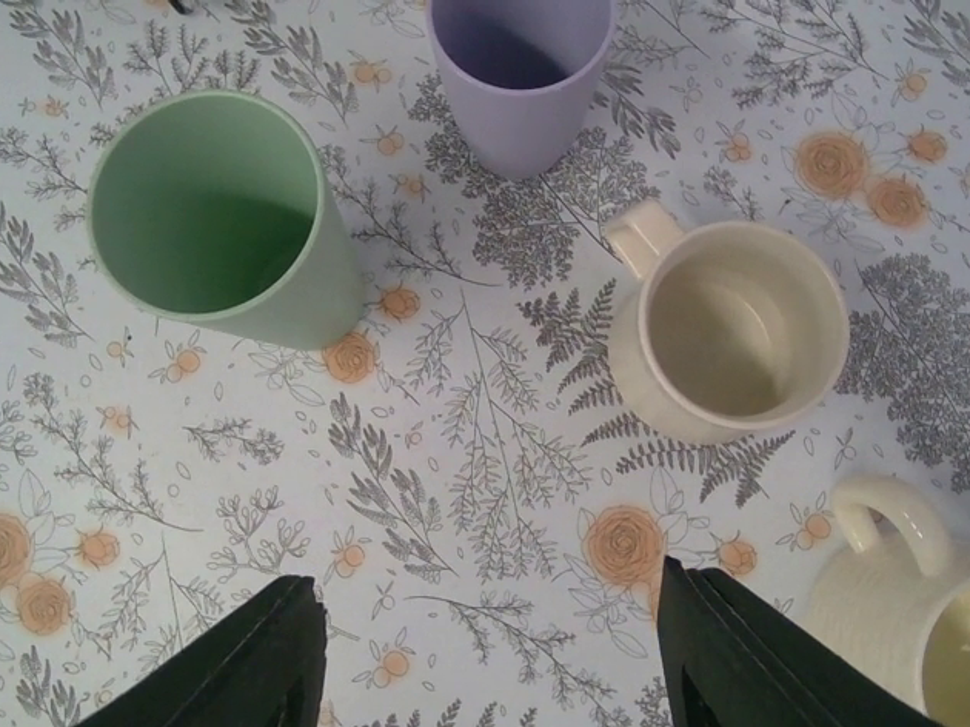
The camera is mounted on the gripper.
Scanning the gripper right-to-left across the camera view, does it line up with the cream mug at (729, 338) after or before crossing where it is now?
before
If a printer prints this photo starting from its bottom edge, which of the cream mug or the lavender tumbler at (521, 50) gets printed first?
the cream mug
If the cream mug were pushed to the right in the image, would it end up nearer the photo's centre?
no
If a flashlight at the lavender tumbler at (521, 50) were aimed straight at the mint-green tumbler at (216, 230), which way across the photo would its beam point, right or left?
left
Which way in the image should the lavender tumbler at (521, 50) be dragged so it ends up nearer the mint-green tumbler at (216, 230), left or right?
left
